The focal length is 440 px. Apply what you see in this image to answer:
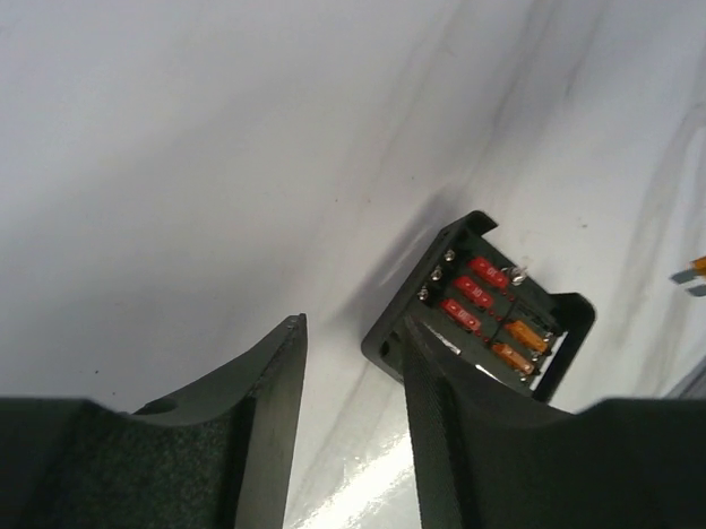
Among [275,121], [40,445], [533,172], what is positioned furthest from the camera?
[533,172]

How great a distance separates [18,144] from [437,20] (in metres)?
0.230

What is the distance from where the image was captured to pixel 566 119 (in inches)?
10.71

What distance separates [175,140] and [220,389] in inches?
6.71

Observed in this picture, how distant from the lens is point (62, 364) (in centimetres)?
19.4

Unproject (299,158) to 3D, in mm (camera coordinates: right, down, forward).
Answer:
(-28, -55, 231)

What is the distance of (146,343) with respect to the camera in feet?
0.665

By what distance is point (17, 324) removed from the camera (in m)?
0.192

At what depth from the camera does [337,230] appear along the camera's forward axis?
230 mm

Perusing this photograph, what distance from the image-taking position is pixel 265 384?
0.284 feet

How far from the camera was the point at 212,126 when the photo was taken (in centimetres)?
22.3

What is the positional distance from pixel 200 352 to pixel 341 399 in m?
0.071

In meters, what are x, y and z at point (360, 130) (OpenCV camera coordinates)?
(0.004, -0.073, 0.240)

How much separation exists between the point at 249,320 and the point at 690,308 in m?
0.268

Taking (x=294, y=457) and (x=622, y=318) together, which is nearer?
(x=294, y=457)

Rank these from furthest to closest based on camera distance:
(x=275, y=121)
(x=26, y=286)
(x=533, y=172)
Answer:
(x=533, y=172) → (x=275, y=121) → (x=26, y=286)

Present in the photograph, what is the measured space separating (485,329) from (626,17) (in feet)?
0.801

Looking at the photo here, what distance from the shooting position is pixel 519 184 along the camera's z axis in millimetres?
258

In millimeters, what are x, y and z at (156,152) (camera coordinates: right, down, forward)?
(-96, -55, 215)

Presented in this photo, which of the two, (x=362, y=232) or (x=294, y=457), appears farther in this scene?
(x=362, y=232)

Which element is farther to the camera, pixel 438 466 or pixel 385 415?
pixel 385 415

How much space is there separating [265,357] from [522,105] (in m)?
0.236

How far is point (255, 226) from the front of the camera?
0.221 meters
